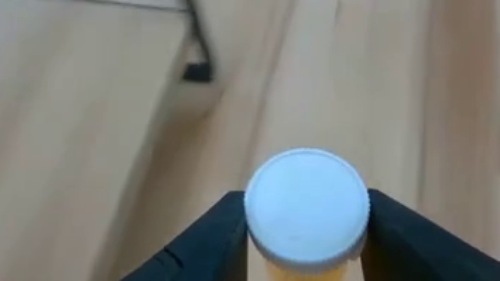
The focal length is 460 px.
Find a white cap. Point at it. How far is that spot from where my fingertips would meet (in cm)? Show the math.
Where the fingertips would meet: pixel (301, 213), depth: about 11.0 cm
White cap: pixel (305, 191), depth: about 9.4 cm
Forward = object depth - fingertip depth = 9.4 - 11.0 = -1.6 cm
Right of the fingertips: about 0.0 cm
Down from the fingertips: about -0.7 cm
Straight-line distance = sqrt(forward^2 + right^2 + down^2) = sqrt((-1.6)^2 + 0.0^2 + (-0.7)^2) = 1.7 cm
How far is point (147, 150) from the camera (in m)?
0.185
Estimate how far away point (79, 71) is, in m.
0.199
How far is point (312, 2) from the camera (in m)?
0.266
